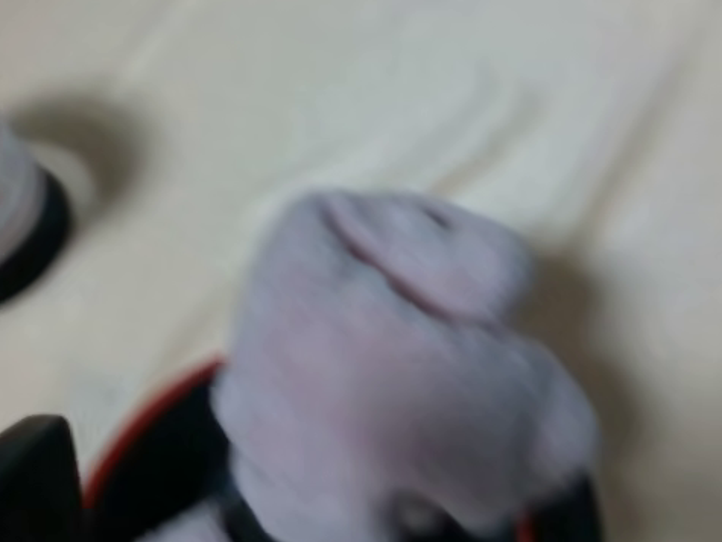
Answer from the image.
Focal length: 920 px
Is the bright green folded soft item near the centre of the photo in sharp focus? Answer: The folded soft item is not bright green but pale lavender-pink, and it appears blurred.
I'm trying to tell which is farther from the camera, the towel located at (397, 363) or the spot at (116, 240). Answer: The spot at (116, 240)
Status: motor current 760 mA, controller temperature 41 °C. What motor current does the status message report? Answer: 760 mA
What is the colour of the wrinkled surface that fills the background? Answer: Cream or off-white
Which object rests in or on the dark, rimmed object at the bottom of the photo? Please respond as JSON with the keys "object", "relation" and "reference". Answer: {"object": "pale lavender-pink soft item", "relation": "in or on", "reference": "dark object with a red rim"}
